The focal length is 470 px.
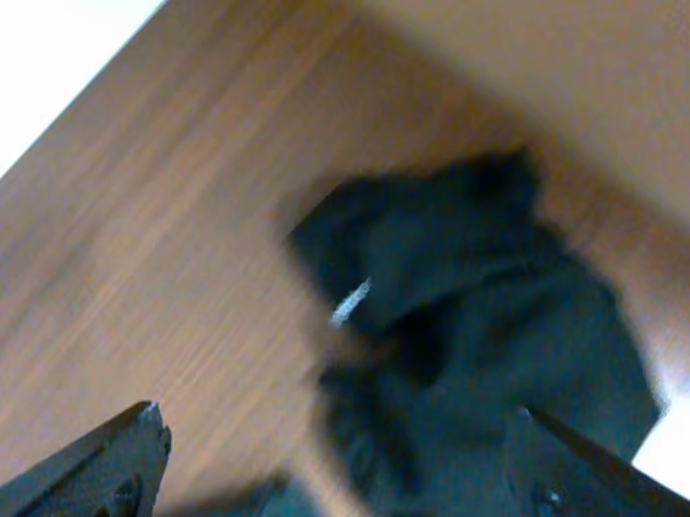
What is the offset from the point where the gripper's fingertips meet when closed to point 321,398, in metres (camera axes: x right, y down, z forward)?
(-0.015, 0.069, 0.251)

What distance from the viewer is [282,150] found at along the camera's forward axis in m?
0.385

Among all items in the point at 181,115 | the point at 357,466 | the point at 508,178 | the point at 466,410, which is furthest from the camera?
the point at 181,115

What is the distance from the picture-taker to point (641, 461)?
0.336 metres

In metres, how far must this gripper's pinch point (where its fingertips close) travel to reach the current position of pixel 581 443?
0.045

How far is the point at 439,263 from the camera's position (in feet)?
0.951

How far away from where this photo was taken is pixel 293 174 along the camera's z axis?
1.250 feet

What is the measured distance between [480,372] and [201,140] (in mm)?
284

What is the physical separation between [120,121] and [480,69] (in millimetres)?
307

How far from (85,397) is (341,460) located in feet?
0.654

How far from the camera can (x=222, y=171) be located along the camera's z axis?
1.254 feet

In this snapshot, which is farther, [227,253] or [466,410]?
[227,253]

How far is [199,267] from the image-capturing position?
0.367m

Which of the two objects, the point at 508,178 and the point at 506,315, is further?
the point at 508,178

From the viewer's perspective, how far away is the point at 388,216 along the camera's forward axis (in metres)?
0.300

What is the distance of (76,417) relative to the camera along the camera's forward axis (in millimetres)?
346

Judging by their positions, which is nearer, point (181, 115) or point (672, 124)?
point (672, 124)

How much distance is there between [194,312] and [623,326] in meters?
0.307

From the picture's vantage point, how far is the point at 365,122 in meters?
0.389

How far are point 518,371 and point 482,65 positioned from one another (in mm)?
250

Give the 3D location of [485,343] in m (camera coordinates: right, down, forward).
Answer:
(0.081, 0.049, 0.270)

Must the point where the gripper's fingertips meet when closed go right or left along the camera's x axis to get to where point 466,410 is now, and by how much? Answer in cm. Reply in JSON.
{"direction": "right", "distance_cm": 7.1}

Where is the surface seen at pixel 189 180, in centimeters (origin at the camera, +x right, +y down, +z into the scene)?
(-12.9, -6.5, 38.1)

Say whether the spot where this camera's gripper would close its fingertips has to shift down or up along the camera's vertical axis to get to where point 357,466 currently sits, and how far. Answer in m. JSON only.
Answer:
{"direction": "down", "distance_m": 0.104}

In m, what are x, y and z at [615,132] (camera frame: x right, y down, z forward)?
(0.200, -0.093, 0.346)

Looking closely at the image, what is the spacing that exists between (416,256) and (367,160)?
123mm

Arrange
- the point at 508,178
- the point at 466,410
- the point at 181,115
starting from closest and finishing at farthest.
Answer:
the point at 466,410 < the point at 508,178 < the point at 181,115
